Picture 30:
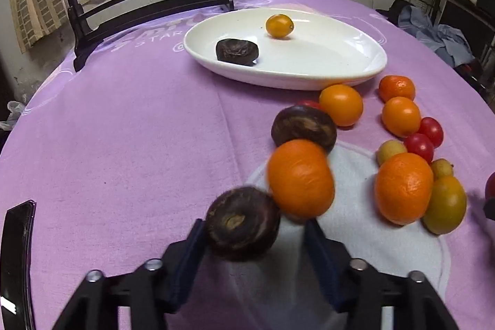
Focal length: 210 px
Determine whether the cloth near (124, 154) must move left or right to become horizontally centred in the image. right
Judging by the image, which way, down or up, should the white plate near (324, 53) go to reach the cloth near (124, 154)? down
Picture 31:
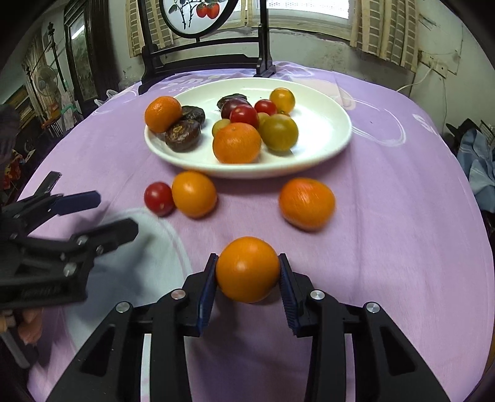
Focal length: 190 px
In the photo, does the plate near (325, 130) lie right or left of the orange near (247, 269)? right
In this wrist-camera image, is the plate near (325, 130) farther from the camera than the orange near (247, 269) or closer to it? farther
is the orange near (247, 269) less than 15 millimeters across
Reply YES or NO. NO
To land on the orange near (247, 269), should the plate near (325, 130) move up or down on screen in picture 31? down
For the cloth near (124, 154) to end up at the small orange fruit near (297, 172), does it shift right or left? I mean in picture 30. right
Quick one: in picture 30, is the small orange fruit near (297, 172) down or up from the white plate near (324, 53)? down
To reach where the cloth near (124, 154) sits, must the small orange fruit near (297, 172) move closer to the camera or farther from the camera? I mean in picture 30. farther
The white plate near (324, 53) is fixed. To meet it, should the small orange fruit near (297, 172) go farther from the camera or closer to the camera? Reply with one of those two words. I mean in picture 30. farther
